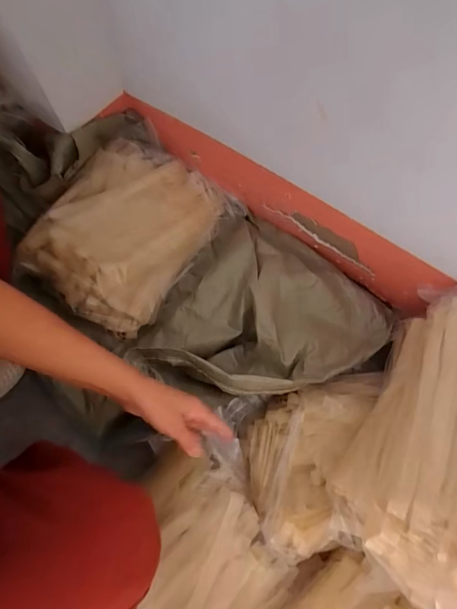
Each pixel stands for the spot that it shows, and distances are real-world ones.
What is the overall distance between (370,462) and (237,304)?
304 millimetres

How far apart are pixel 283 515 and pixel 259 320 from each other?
28.0cm

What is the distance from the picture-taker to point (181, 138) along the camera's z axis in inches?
27.53

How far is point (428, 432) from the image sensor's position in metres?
0.454

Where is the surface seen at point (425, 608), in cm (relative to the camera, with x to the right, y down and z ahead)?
(19.1, 29.3, 37.7)

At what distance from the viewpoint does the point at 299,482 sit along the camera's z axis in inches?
20.13

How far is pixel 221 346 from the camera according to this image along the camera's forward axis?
64.1 cm

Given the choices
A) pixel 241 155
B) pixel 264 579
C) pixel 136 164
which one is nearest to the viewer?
pixel 264 579

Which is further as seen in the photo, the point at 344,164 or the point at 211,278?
the point at 211,278

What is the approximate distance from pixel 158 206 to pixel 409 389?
20.77 inches

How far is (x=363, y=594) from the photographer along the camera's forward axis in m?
0.433

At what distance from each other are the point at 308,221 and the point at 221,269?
7.30 inches

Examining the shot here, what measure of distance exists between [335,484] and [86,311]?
46.5 centimetres

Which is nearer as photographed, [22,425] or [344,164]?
[344,164]

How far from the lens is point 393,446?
46.9cm

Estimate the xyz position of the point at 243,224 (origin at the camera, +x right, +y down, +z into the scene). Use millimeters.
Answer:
(30, -162, 728)

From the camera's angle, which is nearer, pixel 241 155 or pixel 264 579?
pixel 264 579

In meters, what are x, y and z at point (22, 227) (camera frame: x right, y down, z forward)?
(-0.401, -0.152, 0.709)

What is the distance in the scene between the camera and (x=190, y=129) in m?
0.667

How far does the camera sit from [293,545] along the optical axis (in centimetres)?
44.1

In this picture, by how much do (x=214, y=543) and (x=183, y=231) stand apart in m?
0.501

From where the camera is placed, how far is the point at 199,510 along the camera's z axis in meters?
0.508

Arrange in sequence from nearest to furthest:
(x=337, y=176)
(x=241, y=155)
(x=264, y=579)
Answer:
(x=264, y=579) → (x=337, y=176) → (x=241, y=155)
